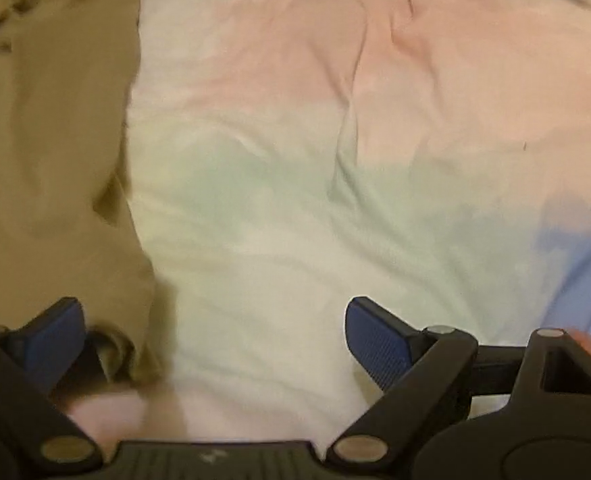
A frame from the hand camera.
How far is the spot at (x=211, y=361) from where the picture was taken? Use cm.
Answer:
approximately 21.1 cm
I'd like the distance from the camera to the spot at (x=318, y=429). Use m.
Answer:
approximately 0.188 m
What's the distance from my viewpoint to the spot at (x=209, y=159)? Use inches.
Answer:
approximately 11.5 in
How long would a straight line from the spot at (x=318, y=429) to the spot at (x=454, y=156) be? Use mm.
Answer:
approximately 165 mm
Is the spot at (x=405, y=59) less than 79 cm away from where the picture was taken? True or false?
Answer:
true
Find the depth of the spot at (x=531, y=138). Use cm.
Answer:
approximately 27.4 cm
